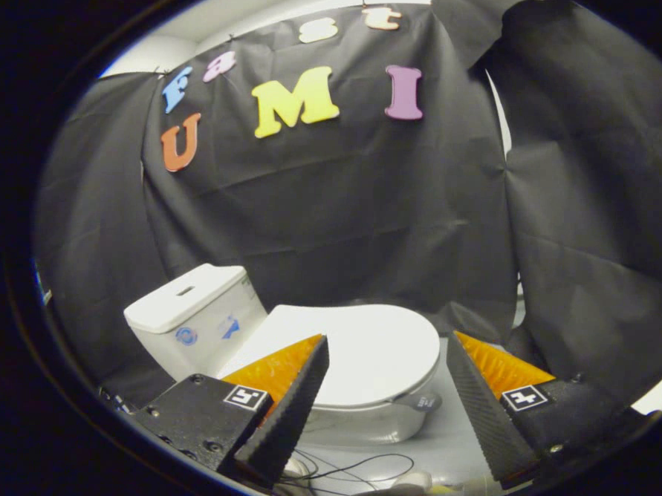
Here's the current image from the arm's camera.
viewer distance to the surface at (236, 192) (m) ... 0.96
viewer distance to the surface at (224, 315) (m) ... 0.54
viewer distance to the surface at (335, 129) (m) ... 0.83
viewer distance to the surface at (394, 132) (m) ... 0.80
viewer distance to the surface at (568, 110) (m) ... 0.25
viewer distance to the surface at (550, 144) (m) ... 0.37
